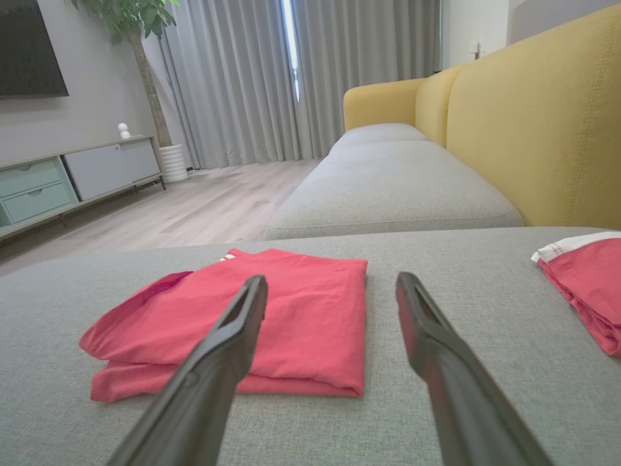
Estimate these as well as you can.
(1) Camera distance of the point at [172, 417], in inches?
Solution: 2.3 inches
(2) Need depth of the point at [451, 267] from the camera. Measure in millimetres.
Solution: 339 millimetres
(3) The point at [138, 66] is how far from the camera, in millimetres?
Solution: 3154 millimetres
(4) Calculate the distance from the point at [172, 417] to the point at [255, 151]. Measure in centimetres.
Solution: 400.9 centimetres
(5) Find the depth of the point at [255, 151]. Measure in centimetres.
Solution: 389.1 centimetres
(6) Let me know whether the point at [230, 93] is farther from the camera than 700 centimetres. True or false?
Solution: False
